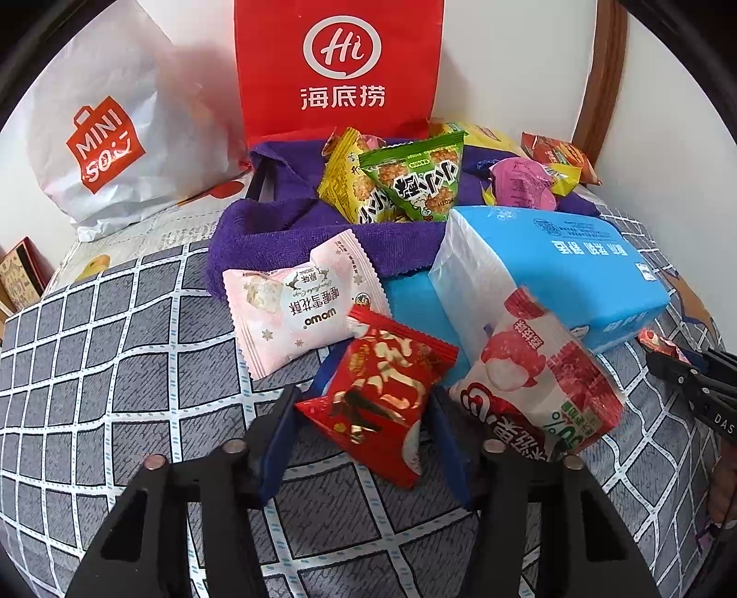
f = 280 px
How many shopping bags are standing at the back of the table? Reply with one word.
Two
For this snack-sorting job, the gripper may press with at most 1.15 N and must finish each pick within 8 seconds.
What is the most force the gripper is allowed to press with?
The gripper may press with at most 1.15 N.
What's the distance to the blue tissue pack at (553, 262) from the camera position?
0.103m
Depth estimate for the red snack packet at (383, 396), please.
0.100m
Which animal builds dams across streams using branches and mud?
The beaver
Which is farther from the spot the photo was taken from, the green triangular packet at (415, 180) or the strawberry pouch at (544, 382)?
the green triangular packet
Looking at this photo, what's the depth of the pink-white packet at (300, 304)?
0.123m
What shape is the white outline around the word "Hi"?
It is a rounded speech bubble, close to an oval.
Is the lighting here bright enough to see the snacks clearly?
Yes, bright and clear
